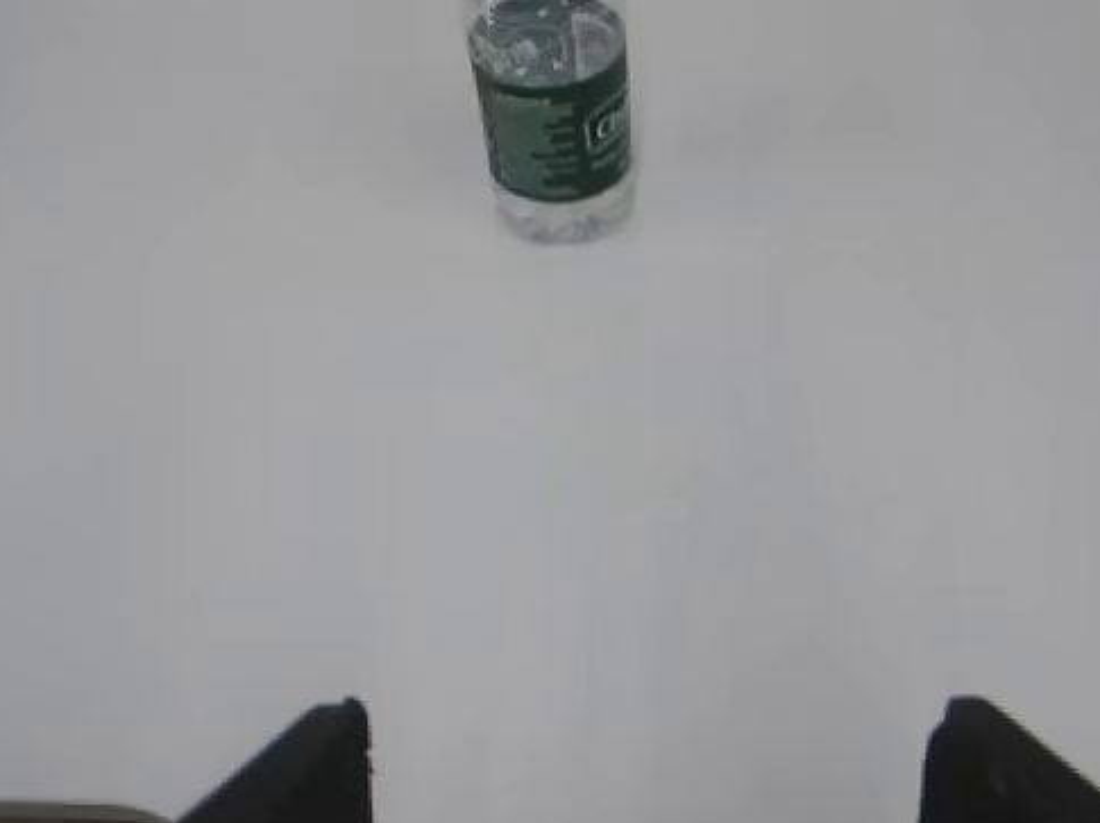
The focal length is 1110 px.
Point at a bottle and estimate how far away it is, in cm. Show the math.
Position in the image: (554, 116)
Opposite edges: (482, 123), (632, 116)
Size in pixels = √((632 − 482)² + (123 − 116)²) = 150 px
Real size ≈ 5.7 cm
Depth = focal length × real size / size in pixels = 1110 × 5.7 / 150 = 42.2 cm
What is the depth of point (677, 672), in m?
0.369
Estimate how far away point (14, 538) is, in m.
0.402
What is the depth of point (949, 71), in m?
0.540
